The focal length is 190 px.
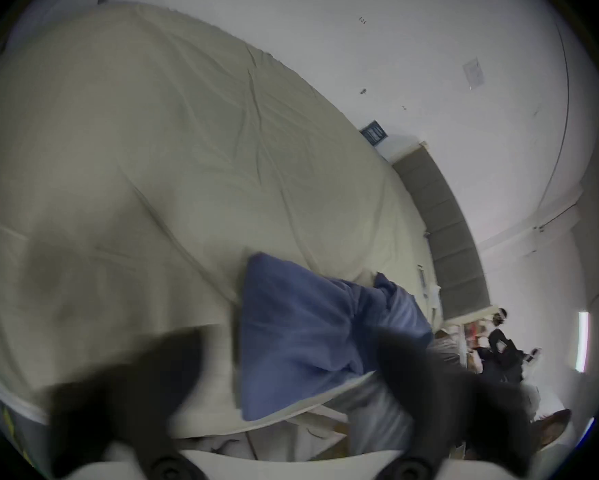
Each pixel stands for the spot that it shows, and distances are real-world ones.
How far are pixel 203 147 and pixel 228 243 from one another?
0.12 m

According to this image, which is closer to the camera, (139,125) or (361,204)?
(139,125)

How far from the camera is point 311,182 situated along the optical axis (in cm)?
32.3

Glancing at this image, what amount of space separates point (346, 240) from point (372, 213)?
0.21m

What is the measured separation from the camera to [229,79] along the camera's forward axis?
27.7 cm

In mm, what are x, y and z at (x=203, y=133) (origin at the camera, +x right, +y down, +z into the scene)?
(-116, -131, 195)

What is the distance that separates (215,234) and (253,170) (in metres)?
0.11

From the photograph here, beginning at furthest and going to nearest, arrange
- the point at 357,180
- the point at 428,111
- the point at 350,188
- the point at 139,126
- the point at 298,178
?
1. the point at 428,111
2. the point at 357,180
3. the point at 350,188
4. the point at 298,178
5. the point at 139,126

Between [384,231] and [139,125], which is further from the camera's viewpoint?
[384,231]

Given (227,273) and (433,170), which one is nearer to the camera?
(227,273)

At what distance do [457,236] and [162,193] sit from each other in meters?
1.19

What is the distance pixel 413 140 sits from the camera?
3.823 feet

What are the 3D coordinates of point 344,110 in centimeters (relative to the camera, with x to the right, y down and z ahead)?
(28.0, -78.3, 99.0)

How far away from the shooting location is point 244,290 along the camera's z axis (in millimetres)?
166

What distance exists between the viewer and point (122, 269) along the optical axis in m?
0.10

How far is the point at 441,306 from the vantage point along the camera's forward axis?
0.79m

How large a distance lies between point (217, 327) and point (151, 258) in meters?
0.08

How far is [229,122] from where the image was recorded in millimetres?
234

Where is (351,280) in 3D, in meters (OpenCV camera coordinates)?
(0.085, 0.065, 0.302)

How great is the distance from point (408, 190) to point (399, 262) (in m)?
0.81

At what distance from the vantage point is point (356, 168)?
559 mm

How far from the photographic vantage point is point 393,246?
53.8 centimetres

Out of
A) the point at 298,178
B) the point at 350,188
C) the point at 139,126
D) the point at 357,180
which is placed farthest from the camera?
the point at 357,180
